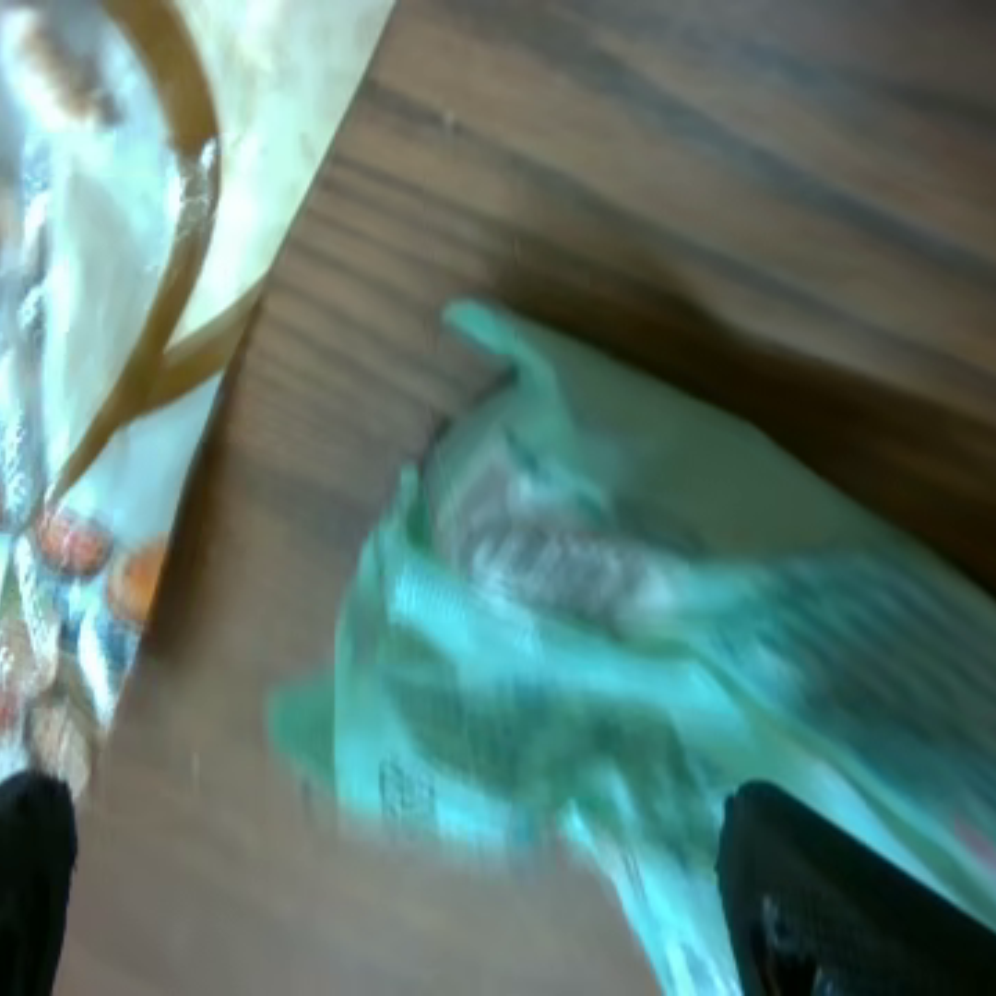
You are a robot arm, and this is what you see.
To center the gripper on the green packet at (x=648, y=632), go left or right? Right
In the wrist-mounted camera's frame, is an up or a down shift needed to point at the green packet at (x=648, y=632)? Up
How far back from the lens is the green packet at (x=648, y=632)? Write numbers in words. Ten centimetres
